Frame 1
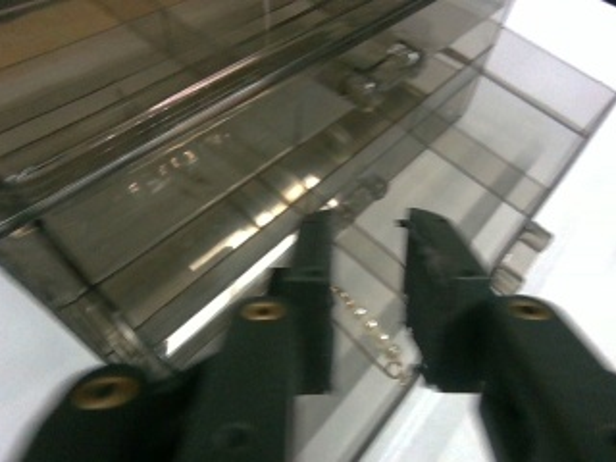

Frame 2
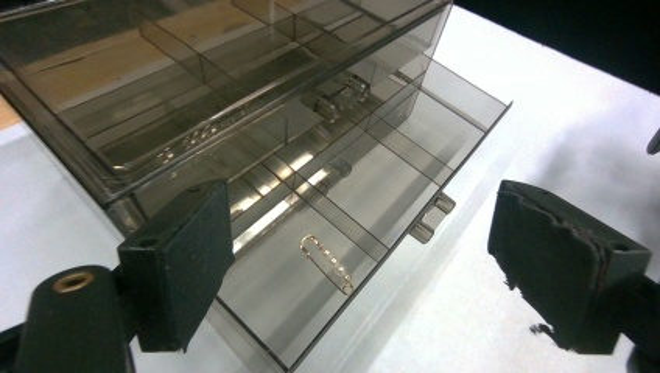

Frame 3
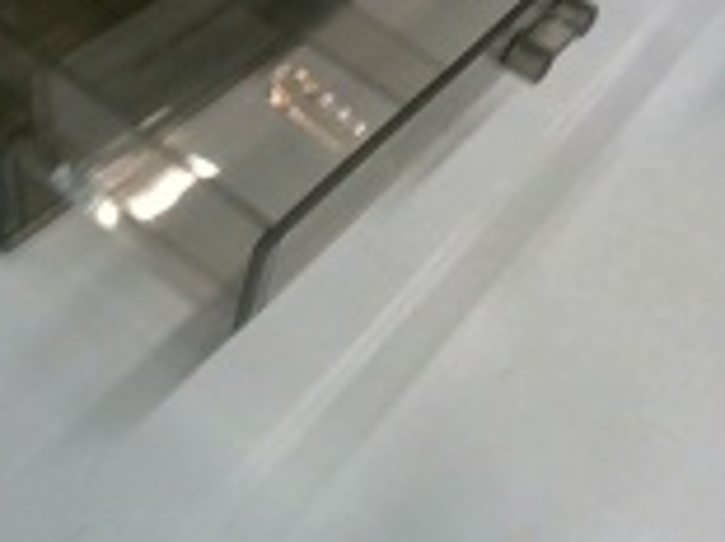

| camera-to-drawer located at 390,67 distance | 31 cm. |
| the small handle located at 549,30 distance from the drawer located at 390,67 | 6 cm. |
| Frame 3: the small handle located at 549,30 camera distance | 26 cm. |
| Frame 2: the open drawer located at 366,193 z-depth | 25 cm. |
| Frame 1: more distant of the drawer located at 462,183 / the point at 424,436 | The drawer located at 462,183. |
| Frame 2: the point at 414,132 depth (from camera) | 29 cm. |
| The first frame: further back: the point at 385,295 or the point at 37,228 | The point at 385,295. |
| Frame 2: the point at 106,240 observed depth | 20 cm. |
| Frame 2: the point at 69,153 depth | 11 cm. |
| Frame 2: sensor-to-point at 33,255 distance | 19 cm. |
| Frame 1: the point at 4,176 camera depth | 8 cm. |
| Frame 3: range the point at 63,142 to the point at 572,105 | 17 cm. |
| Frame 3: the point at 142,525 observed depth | 21 cm. |
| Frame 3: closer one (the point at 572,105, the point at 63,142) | The point at 63,142. |
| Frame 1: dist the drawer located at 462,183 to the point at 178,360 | 17 cm. |
